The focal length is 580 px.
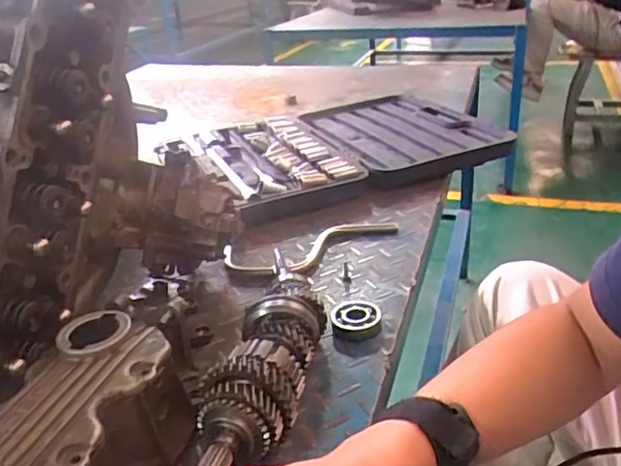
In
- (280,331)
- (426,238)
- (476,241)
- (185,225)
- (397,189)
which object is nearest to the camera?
(280,331)

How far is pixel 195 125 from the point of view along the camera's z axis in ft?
4.468

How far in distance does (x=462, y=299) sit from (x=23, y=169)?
1.639 m

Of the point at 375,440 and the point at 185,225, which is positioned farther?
the point at 185,225

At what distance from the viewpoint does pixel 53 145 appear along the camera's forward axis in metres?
0.470

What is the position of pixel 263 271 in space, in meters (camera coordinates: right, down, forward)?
(-0.058, 0.047, 0.718)

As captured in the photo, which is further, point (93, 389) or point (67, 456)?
point (93, 389)

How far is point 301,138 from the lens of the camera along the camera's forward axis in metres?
1.071

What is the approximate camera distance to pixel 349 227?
813 millimetres

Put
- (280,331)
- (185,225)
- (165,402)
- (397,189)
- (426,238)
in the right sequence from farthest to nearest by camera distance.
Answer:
(397,189)
(426,238)
(185,225)
(280,331)
(165,402)

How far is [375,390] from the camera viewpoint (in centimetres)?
51.7

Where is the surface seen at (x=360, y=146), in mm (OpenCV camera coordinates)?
(91, -158, 1061)

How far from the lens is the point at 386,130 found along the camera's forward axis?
1133mm

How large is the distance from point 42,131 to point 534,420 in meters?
0.435

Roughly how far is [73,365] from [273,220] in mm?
460

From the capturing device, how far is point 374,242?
0.784 m

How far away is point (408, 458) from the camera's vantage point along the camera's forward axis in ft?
1.076

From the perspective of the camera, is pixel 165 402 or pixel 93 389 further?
pixel 165 402

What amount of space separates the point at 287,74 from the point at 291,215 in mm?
1016

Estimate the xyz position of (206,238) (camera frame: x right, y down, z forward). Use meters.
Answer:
(-0.118, 0.006, 0.661)

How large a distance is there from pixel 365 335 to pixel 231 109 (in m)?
0.997

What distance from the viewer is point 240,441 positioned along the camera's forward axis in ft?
1.371

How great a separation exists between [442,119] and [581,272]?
148.4 centimetres
